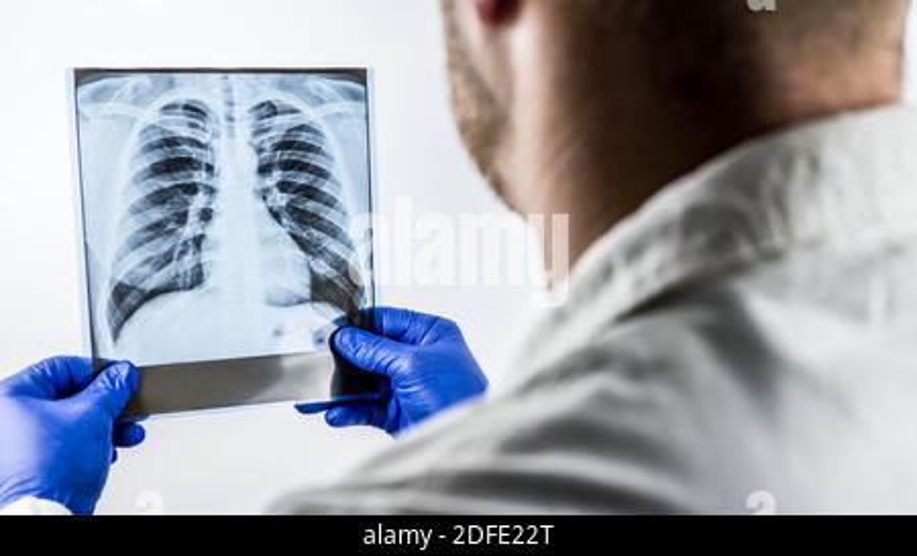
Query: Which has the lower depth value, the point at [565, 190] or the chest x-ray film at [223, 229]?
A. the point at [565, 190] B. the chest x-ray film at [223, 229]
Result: A
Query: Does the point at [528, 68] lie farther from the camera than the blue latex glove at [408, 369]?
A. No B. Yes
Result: A
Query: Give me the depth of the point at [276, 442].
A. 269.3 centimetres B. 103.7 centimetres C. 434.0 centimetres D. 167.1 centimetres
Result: B
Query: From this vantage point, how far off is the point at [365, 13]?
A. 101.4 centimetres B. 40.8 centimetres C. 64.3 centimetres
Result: A
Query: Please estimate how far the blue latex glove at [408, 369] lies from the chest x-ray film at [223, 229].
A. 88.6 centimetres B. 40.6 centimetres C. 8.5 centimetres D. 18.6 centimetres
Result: D
